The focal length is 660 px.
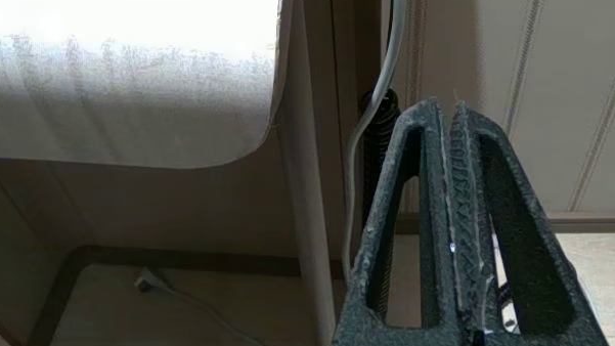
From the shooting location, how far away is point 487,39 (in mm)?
665

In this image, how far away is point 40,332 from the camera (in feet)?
2.984

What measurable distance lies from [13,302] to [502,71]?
0.633 metres

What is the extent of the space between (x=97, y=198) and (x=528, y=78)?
525mm

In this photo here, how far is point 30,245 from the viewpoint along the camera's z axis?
86.8cm

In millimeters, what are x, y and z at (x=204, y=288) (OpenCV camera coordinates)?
(-137, 154, 930)

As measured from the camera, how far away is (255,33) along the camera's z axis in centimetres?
17.9

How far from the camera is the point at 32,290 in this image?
0.881 meters

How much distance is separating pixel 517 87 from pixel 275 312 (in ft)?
1.393

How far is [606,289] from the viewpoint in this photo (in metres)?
0.873

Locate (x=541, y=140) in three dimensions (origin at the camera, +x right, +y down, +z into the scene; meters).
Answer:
(0.282, -0.040, 0.775)

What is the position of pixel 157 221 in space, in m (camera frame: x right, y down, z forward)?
(-0.184, 0.059, 0.856)

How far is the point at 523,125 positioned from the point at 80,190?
53.4cm

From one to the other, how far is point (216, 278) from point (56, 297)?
20.8 centimetres

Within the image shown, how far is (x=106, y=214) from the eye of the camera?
85.6cm

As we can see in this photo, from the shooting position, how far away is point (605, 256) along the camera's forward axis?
90.8 centimetres

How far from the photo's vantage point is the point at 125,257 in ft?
3.094
